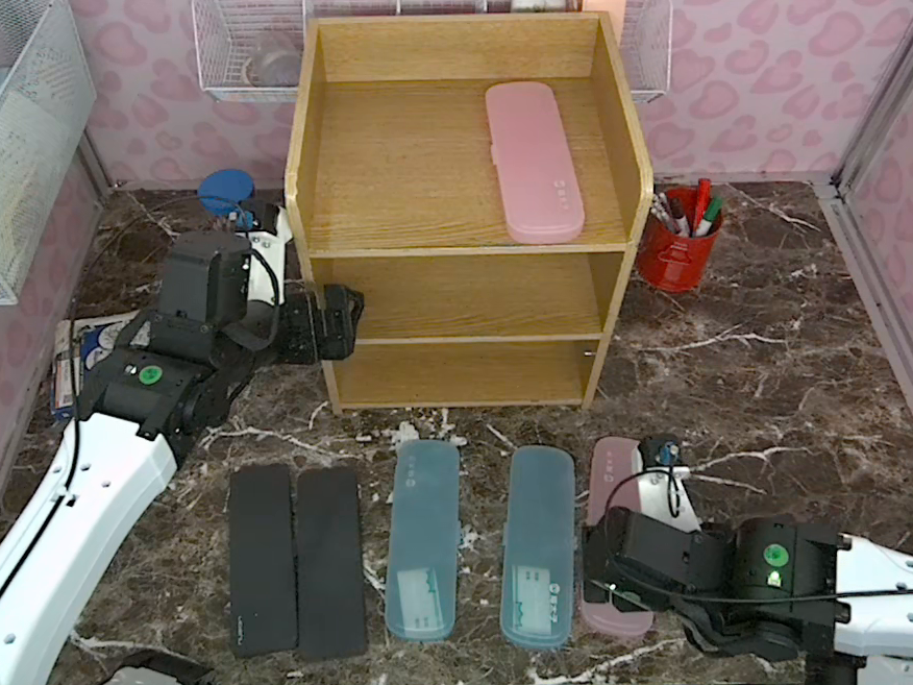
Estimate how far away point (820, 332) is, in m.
1.056
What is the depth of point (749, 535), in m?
0.551
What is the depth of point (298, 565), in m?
0.842
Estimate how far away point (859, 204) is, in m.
1.263
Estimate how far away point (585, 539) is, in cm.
70.1
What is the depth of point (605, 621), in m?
0.807
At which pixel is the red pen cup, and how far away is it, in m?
(673, 252), 1.058 m
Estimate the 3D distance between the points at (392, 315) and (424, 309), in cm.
3.8
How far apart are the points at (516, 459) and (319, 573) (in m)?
0.258
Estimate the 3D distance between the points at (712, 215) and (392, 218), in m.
0.501
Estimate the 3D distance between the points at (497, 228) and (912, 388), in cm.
65.7
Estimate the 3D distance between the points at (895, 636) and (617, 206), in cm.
41.0
